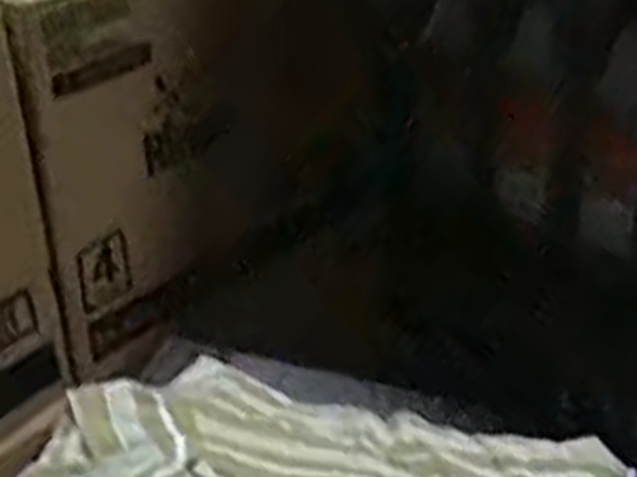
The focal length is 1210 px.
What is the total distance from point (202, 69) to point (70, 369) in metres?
0.277

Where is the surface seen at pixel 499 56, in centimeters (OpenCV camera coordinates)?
(22.3, -22.4, 146.6)

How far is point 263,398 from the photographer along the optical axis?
815 millimetres

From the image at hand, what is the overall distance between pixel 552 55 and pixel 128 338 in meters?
0.622

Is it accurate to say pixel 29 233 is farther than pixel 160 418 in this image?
Yes

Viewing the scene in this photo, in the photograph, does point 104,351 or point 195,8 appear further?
point 104,351

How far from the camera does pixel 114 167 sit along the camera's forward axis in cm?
99.0

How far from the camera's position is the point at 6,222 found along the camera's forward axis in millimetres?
940

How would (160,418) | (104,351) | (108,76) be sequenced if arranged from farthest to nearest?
(104,351)
(108,76)
(160,418)

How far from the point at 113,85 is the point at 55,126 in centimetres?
5.5

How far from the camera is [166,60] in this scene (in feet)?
3.159

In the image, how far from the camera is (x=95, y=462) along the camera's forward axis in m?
0.732

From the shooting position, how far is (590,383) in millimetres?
1307

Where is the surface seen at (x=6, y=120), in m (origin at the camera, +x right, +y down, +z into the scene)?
(-0.230, -0.087, 0.905)

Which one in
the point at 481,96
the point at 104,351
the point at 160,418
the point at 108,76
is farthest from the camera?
the point at 481,96

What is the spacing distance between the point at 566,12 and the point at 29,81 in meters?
0.658

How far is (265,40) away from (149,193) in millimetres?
162

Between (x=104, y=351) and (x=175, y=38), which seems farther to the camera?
(x=104, y=351)

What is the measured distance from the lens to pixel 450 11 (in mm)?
1414

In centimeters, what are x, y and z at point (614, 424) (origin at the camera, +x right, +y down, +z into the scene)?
(32.9, 20.7, 132.8)

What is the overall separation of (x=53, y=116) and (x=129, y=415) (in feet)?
0.865

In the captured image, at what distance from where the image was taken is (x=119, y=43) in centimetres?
93.0

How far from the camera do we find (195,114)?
1.007 metres
